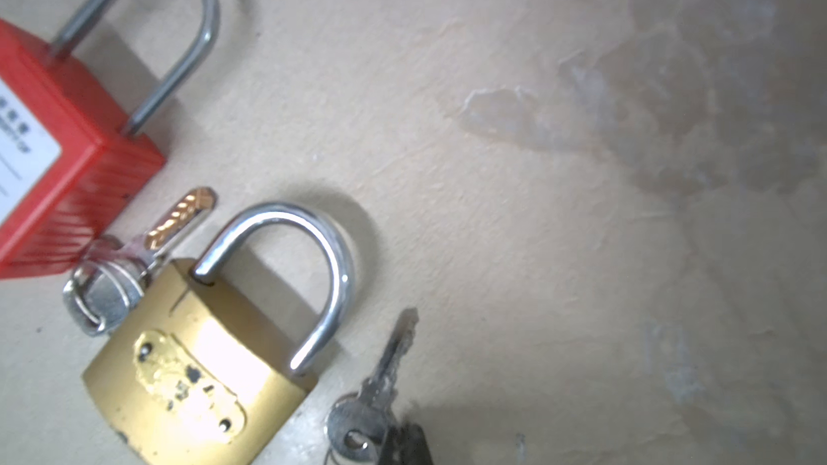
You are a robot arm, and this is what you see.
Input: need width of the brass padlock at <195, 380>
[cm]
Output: 4.6
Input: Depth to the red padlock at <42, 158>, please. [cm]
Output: 7.8
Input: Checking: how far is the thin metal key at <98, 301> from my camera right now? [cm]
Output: 9.8
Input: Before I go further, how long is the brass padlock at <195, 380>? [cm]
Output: 7.1
